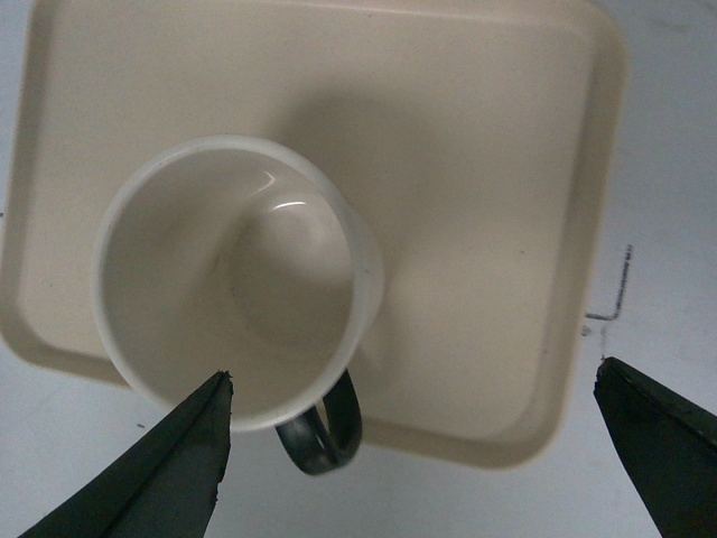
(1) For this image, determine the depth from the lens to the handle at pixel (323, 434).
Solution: 161 mm.
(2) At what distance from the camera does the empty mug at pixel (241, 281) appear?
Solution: 232 mm.
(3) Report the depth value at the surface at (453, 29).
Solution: 212 mm.
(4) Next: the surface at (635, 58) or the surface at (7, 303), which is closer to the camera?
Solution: The surface at (635, 58).
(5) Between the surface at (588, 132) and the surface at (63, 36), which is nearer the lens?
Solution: The surface at (588, 132).
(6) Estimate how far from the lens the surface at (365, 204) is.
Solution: 220 mm.
